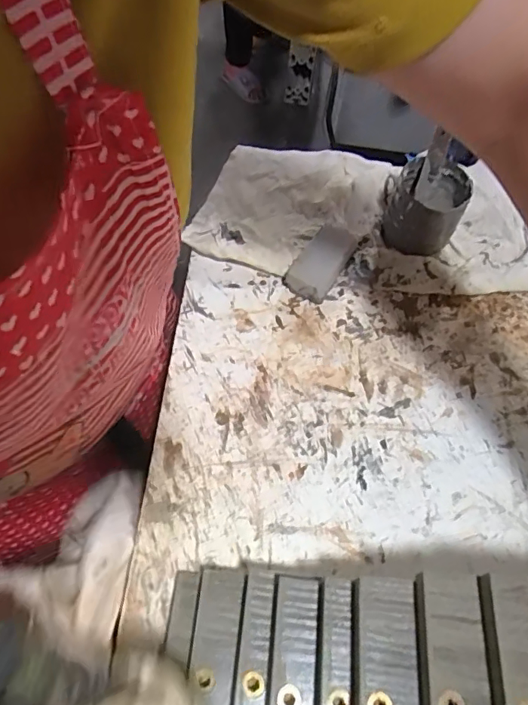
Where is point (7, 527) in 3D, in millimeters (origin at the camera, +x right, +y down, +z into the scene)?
(-192, 131, 379)

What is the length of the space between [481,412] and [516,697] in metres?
0.22

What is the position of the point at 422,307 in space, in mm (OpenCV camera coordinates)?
(140, -40, 446)

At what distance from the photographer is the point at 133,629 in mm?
299

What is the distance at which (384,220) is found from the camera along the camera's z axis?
1.618 ft

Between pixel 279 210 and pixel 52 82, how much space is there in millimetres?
349

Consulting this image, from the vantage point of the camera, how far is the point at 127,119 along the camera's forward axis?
17.5 centimetres

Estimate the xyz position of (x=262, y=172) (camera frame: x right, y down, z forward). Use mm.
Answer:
(-2, -187, 526)

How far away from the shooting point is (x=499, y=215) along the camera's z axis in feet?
1.67

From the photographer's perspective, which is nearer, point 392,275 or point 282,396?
point 282,396

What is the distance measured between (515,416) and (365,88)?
130.0 cm

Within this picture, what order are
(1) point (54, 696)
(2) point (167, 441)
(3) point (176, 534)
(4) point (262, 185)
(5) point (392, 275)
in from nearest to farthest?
1. (1) point (54, 696)
2. (3) point (176, 534)
3. (2) point (167, 441)
4. (5) point (392, 275)
5. (4) point (262, 185)

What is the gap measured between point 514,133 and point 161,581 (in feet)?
0.99

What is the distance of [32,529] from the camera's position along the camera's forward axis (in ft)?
1.33

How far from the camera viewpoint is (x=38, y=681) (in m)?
0.20

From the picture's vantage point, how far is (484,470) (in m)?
0.37

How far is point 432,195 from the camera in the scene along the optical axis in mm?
477

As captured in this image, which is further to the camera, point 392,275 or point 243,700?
point 392,275

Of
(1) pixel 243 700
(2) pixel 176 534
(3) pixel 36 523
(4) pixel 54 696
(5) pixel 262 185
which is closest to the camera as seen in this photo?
(4) pixel 54 696

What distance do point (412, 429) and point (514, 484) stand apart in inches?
3.12

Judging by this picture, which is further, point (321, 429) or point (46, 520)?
point (46, 520)

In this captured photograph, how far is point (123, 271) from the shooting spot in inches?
8.12

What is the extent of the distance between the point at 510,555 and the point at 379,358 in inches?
6.53
